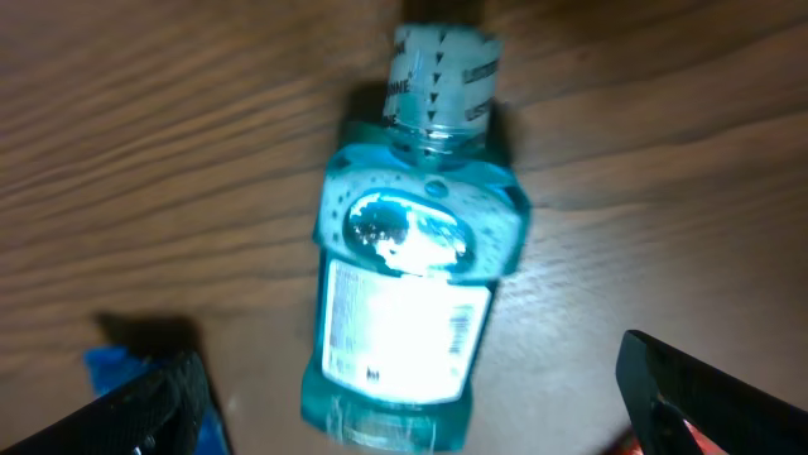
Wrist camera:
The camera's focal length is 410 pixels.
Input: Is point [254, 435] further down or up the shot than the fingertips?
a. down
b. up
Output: a
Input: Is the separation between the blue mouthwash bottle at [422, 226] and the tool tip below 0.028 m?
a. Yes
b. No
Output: b
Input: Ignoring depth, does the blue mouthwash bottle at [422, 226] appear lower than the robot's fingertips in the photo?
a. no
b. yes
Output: a
